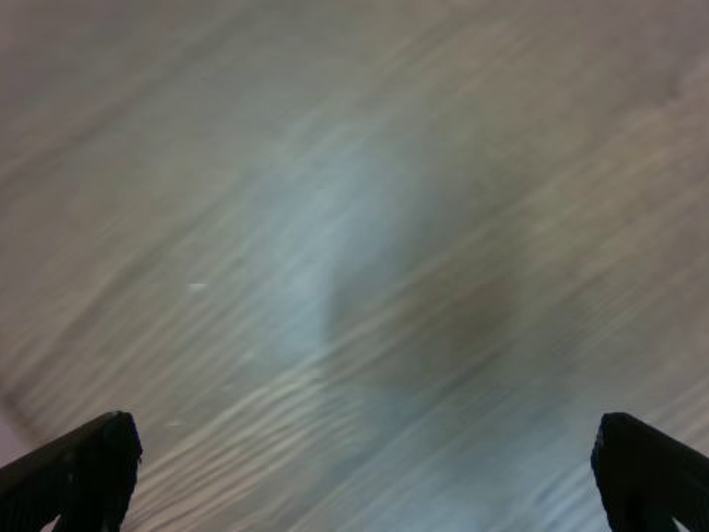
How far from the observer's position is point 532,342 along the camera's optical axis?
309mm

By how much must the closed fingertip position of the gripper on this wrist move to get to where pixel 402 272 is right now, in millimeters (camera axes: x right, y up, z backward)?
(31, 30, -218)

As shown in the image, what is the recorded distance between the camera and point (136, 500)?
12.90 inches

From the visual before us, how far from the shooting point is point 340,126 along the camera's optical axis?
31.2 centimetres

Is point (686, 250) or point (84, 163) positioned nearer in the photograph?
point (686, 250)

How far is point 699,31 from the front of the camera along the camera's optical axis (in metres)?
0.297

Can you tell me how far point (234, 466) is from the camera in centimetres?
32.3

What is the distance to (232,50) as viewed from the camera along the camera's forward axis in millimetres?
315

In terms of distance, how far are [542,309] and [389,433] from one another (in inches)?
5.08

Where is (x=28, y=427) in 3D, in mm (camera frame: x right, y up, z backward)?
(-225, -112, -331)

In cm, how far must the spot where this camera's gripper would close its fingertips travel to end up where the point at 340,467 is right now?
24.5

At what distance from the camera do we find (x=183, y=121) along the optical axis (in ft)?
1.044

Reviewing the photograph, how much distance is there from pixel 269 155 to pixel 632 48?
24.3 cm

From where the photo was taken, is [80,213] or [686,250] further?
[80,213]

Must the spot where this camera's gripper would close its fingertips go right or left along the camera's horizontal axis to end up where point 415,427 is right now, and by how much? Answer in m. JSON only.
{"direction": "right", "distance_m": 0.040}

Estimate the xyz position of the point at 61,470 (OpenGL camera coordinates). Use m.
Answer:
(-0.045, -0.031, -0.073)

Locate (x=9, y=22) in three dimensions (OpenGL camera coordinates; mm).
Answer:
(-234, 165, -323)

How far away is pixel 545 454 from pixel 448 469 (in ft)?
0.211

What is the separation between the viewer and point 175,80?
1.043 feet

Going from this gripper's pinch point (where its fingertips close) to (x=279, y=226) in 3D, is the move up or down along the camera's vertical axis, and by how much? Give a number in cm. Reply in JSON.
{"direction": "up", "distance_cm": 6.0}

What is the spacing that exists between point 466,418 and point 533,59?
0.236 meters

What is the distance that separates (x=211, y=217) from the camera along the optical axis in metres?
0.319

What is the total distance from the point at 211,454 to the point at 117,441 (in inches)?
10.15

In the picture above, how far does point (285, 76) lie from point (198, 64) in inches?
2.33
